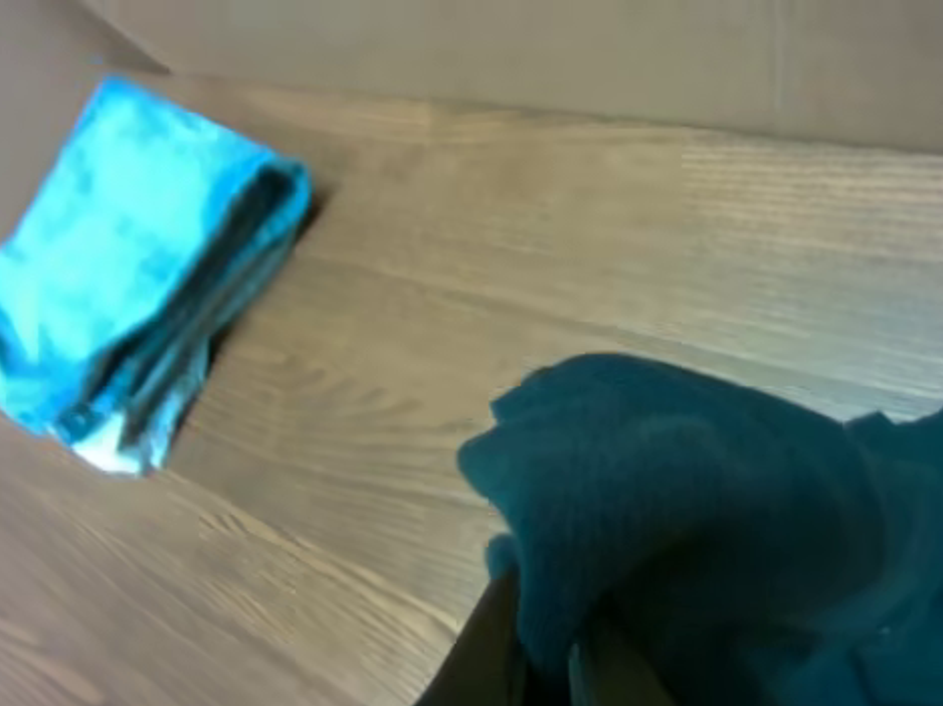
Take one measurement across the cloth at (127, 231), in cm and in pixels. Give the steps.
True span: about 28.7 cm
Edge pixels: (16, 419), (196, 117)
Span in the image = sqrt((196 - 16)^2 + (419 - 117)^2) = 352 px
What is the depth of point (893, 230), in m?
0.399
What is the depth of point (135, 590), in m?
0.506
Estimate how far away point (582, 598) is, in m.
0.078
